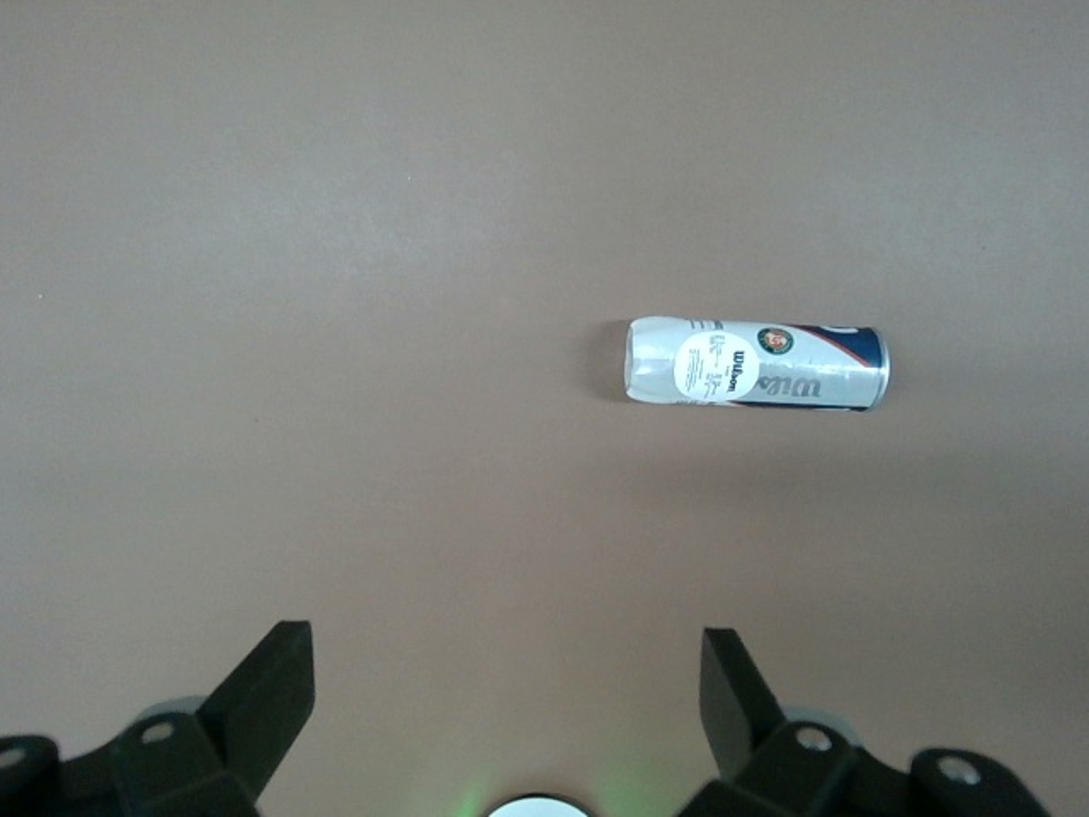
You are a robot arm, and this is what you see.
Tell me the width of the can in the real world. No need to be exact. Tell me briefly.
My estimate is 0.07 m.

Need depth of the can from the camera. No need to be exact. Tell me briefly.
It's about 0.54 m away.

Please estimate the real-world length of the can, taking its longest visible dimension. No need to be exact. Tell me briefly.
About 0.22 m, I think.

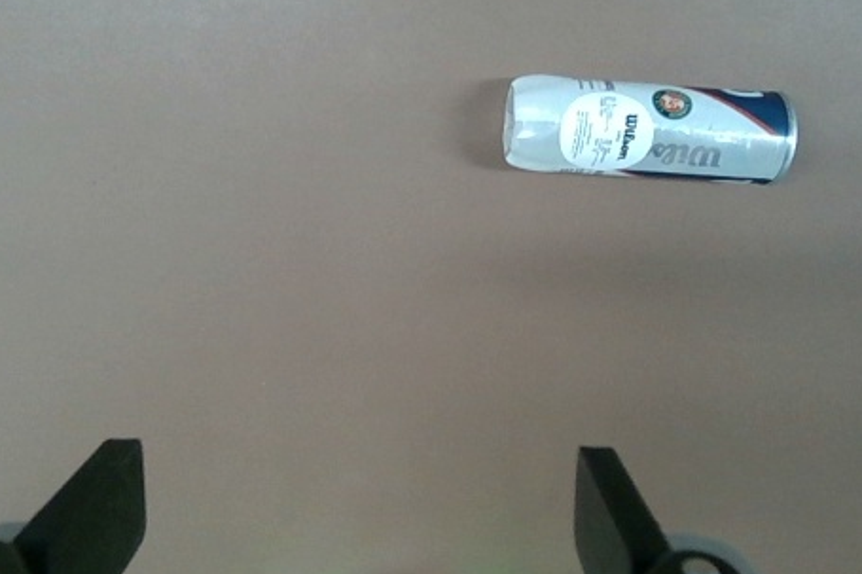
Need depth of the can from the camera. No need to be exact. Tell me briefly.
It's about 0.55 m away.

